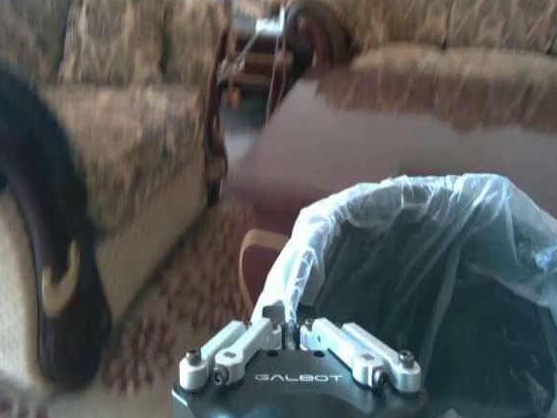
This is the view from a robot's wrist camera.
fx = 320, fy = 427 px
- liner (x, y): [414, 226]
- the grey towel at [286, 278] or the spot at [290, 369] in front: Not in view.
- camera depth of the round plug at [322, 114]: No round plug visible.
